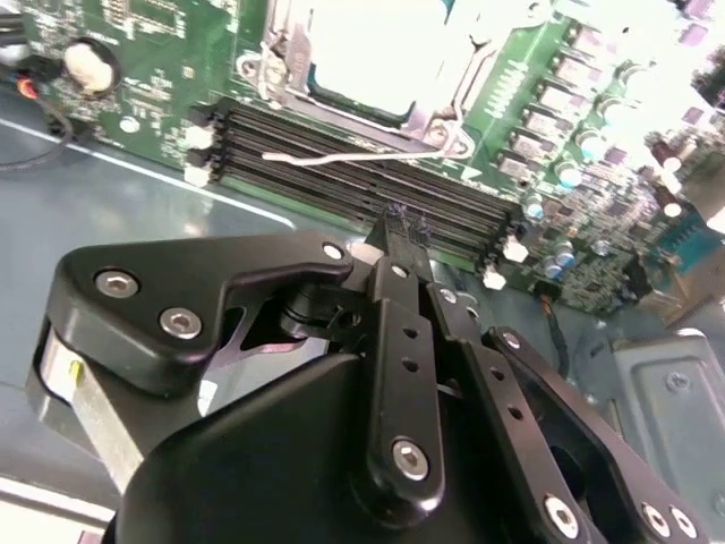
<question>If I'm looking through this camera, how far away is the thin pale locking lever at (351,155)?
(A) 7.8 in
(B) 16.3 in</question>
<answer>A</answer>
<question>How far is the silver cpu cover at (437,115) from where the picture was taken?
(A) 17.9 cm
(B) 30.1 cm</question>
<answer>A</answer>
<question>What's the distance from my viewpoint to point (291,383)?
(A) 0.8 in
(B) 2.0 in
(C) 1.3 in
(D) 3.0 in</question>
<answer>D</answer>
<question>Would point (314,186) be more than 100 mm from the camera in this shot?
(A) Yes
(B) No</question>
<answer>A</answer>
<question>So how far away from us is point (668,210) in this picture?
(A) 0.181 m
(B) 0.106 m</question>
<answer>A</answer>
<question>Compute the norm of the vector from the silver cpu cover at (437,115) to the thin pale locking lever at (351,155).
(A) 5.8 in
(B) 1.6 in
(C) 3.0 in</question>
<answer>B</answer>
